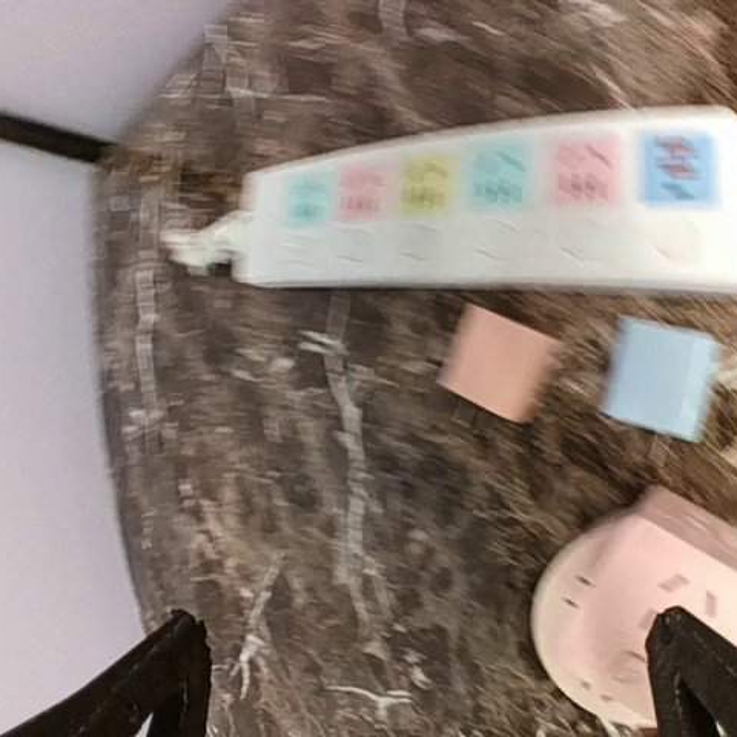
<question>If the robot picked up the white power strip at column 631, row 200, which way would it have to carry it in the image to reach the small pink adapter at column 667, row 553, down or up? Return JSON.</question>
<answer>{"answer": "down"}</answer>
<question>Hey, can you tell whether the gripper is left or right of the small pink adapter at column 667, row 553 in this picture? Return JSON.</question>
<answer>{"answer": "left"}</answer>
<question>Would the white power strip at column 631, row 200 need to move right to be level horizontally with the gripper, the gripper staying put? Return JSON.</question>
<answer>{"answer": false}</answer>
